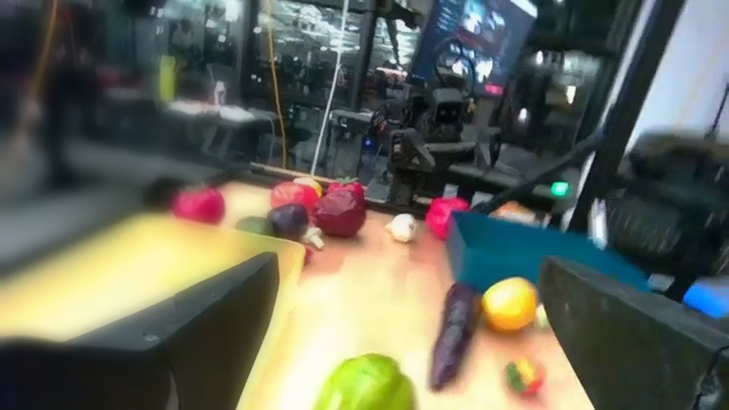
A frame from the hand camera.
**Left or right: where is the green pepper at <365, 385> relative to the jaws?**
Left

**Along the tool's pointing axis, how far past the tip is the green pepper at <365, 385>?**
9.5 cm

